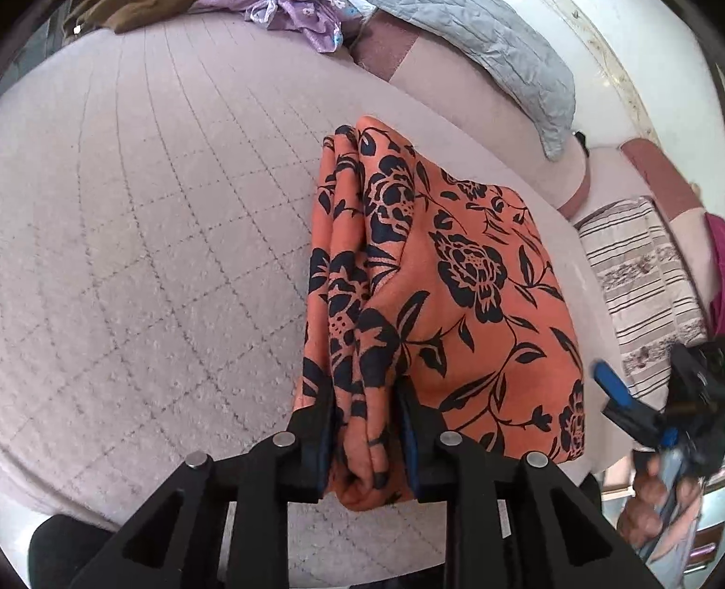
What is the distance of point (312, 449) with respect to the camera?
74 millimetres

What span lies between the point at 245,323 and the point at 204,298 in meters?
0.025

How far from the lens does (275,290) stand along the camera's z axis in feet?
0.504

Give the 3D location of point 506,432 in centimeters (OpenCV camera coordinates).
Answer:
(7.7, 7.3, 12.8)

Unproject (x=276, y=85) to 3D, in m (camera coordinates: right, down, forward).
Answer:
(-0.096, -0.235, 0.251)

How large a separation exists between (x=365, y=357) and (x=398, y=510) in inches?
4.20

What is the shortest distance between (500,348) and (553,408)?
59 millimetres

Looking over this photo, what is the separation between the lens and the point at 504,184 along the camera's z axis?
456mm

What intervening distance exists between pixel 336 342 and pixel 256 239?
8.8 centimetres

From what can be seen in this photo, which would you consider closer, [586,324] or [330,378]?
[330,378]

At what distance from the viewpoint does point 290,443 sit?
0.072 meters

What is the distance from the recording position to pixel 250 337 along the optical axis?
0.136 m

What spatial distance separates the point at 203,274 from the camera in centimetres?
13.4

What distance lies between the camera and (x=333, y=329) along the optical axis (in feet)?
0.381

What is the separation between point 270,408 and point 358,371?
5.7cm

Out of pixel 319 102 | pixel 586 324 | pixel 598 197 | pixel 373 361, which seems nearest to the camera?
pixel 373 361

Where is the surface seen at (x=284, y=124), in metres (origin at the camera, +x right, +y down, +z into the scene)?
(-0.071, -0.156, 0.224)

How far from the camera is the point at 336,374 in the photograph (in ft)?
0.344

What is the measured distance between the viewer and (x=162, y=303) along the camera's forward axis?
11.5 centimetres

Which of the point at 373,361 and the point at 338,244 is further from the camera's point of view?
the point at 338,244

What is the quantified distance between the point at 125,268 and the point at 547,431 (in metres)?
0.253

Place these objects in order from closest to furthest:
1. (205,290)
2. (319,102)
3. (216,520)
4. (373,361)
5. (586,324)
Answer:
(216,520) → (373,361) → (205,290) → (319,102) → (586,324)

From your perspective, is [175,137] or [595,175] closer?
[175,137]
